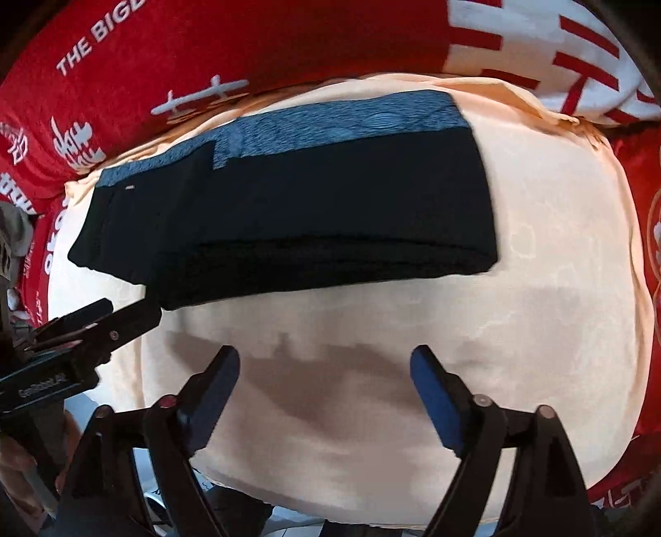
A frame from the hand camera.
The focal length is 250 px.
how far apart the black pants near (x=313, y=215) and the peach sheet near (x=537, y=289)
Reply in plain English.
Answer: A string stretched from the black pants near (x=313, y=215) to the peach sheet near (x=537, y=289) would measure 187 mm.
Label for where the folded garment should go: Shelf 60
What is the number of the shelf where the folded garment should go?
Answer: The folded garment should go on shelf 60.
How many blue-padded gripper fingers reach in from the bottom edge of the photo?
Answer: Two fingers
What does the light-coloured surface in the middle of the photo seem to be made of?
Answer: It seems to be made of soft, smooth fabric.
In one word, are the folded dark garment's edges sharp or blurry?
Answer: Sharp
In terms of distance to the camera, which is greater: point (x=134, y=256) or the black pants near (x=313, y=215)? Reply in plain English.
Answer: Between the black pants near (x=313, y=215) and point (x=134, y=256), the one that lies farther from the camera is point (x=134, y=256).
